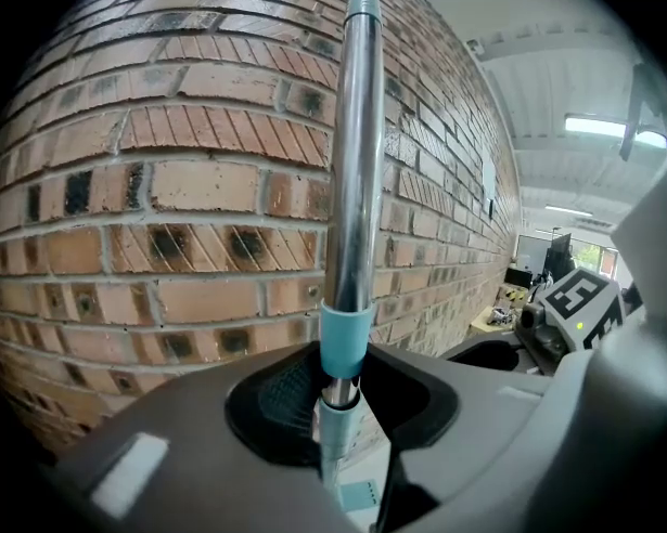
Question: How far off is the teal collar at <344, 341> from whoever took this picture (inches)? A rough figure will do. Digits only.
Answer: 3

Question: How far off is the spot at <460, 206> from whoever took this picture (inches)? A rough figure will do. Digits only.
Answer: 15

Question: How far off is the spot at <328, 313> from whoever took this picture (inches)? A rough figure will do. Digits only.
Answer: 3

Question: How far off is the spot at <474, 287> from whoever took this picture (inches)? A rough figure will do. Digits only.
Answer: 26

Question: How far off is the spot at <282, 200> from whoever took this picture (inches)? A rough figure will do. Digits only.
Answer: 7

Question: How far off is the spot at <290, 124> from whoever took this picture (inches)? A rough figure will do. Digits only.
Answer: 6

